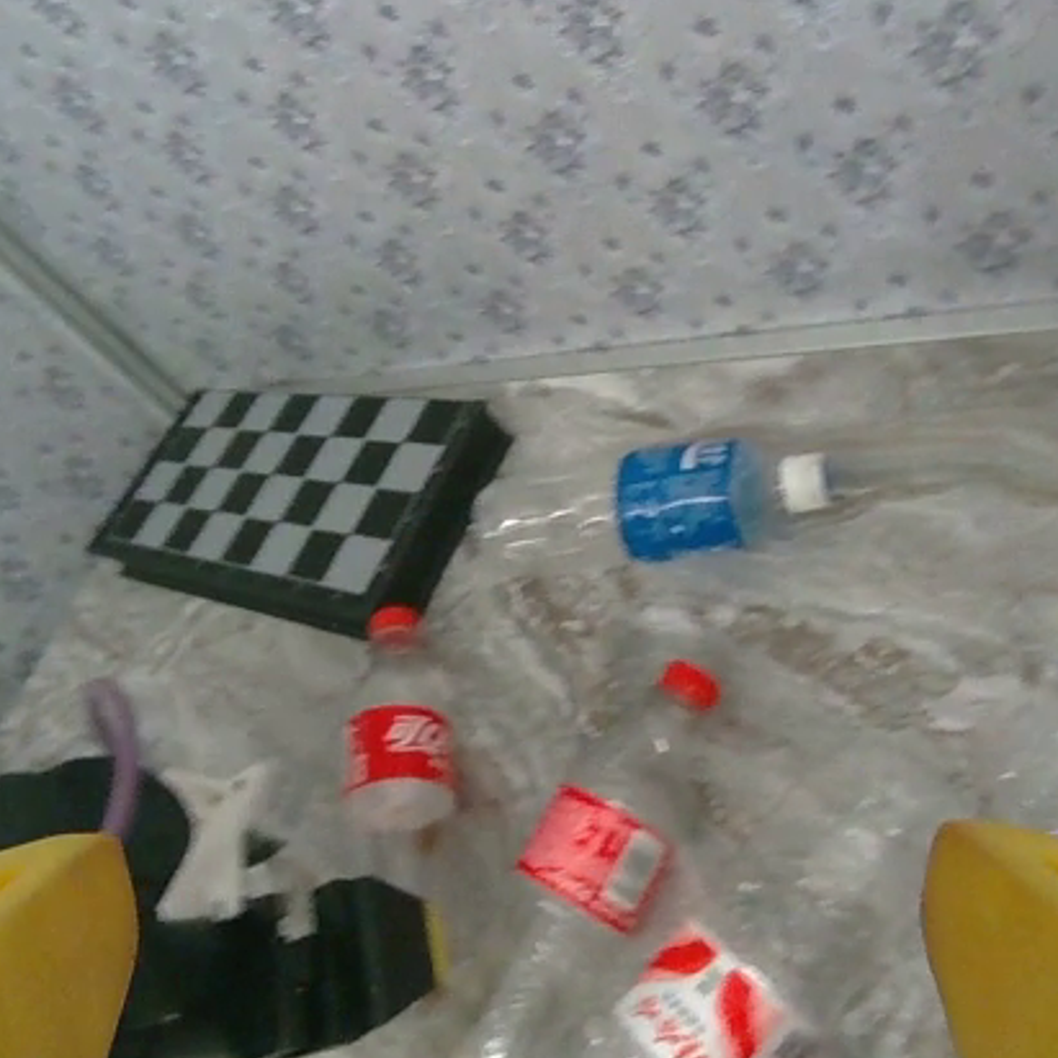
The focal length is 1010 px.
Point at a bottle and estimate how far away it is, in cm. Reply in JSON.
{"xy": [598, 858], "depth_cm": 45.1}
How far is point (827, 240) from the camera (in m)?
0.616
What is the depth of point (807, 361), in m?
0.641
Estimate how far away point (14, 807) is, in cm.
32.8
